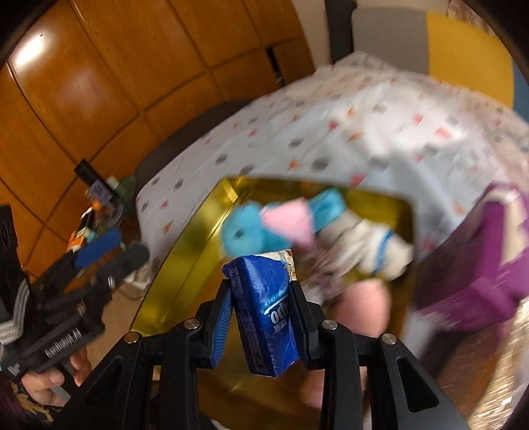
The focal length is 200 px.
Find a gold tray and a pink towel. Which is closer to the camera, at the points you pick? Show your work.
Gold tray: at (243, 400), depth ≈ 16.2 cm
Pink towel: at (291, 220), depth ≈ 22.7 cm
Compare the depths: 16.2 < 22.7
Closer to the camera: gold tray
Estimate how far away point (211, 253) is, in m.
0.29
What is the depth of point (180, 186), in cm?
44.5
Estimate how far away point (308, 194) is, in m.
0.26
